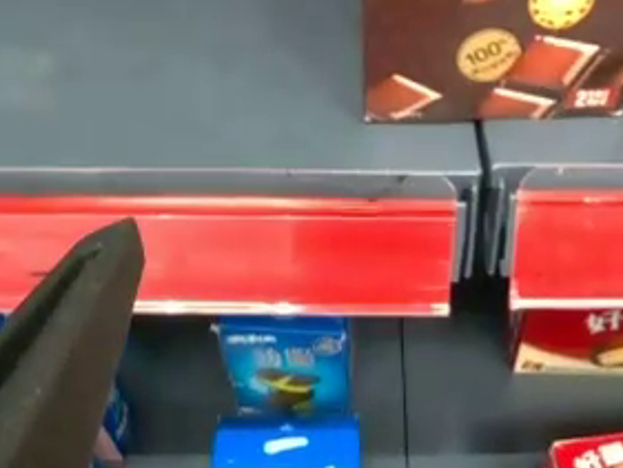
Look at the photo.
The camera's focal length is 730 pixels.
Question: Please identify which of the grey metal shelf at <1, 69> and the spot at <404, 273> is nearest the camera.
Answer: the spot at <404, 273>

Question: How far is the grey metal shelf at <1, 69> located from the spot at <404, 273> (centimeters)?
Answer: 16.6 cm

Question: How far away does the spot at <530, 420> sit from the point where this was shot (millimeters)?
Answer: 551 mm

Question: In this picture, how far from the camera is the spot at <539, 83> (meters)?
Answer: 0.225 m

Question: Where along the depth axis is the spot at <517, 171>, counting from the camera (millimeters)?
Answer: 222 mm

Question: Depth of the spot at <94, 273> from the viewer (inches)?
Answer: 4.2 in

